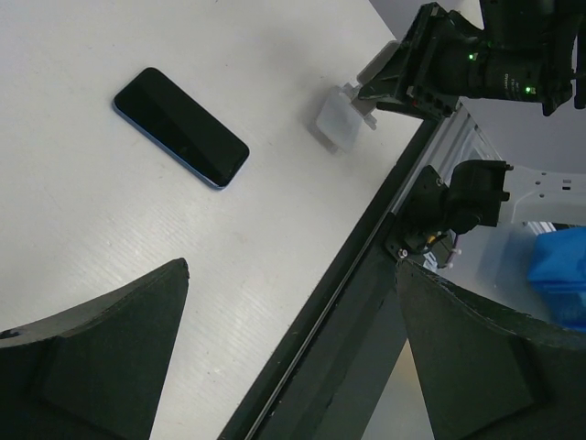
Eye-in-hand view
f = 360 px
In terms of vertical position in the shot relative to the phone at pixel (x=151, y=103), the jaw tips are further down.
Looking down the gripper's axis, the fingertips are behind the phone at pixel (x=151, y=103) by 263 mm.
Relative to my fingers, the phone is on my left.
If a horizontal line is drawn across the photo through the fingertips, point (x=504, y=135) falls above it.
